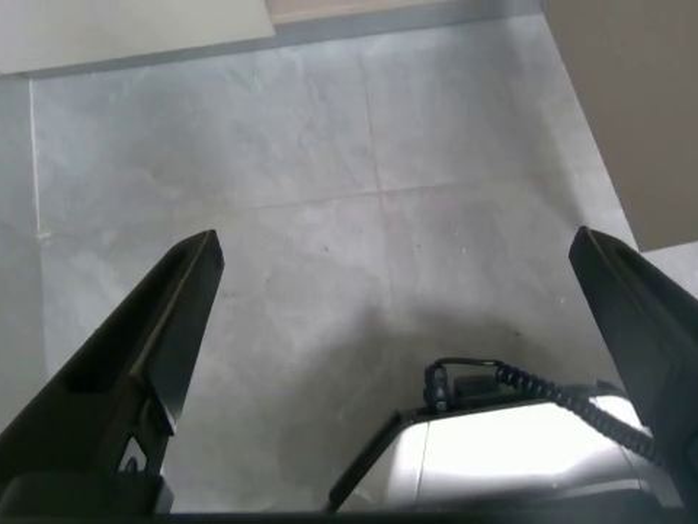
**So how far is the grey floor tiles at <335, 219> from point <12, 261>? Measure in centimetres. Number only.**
50.4

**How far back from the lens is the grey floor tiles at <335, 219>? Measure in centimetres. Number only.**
77.5

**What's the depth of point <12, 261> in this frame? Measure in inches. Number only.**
28.7

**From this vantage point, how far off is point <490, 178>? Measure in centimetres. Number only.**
76.7

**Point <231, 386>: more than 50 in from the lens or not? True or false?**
false

